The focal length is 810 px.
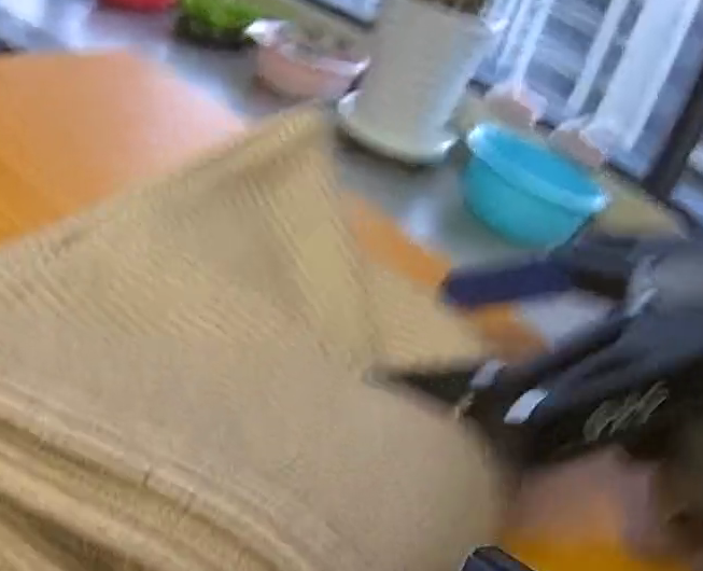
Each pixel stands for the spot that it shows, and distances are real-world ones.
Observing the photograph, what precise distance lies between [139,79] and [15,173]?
17.9 centimetres

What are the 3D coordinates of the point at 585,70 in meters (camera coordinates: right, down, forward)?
(0.665, -0.601, 2.142)

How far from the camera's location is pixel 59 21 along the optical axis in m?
2.248

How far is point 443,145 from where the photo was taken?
2041mm

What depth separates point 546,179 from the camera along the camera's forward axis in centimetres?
196.6

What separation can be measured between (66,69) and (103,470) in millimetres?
416

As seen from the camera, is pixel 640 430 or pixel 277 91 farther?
pixel 277 91

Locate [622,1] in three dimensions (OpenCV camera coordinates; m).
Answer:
(0.756, -0.771, 2.016)

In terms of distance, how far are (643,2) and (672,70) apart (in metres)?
0.194

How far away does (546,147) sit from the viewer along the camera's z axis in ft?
6.618

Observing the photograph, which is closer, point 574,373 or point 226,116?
point 574,373

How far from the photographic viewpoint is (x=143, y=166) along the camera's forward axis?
41.1 centimetres

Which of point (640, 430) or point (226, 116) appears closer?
point (640, 430)

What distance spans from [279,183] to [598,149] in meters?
1.900

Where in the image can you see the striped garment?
[166, 423]

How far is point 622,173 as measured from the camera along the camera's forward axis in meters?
2.081

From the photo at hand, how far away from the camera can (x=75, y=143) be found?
40.8cm

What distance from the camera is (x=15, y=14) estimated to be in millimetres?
2207
